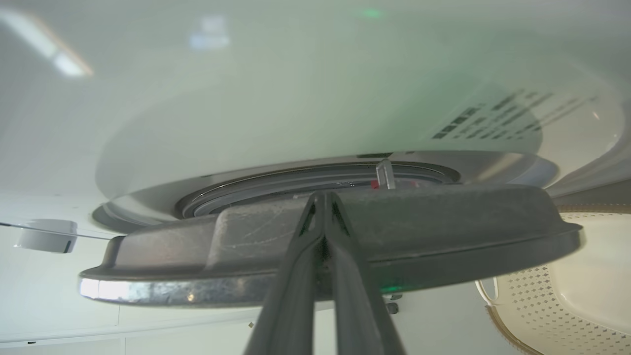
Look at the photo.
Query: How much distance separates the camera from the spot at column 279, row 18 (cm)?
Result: 5.1 cm
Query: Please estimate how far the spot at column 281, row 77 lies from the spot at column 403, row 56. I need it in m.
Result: 0.033 m
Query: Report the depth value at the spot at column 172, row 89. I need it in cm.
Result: 7.0 cm
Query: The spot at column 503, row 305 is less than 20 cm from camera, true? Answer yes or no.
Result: No
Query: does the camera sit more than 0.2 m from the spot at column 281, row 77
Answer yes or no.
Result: No
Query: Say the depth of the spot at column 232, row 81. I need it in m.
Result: 0.068 m
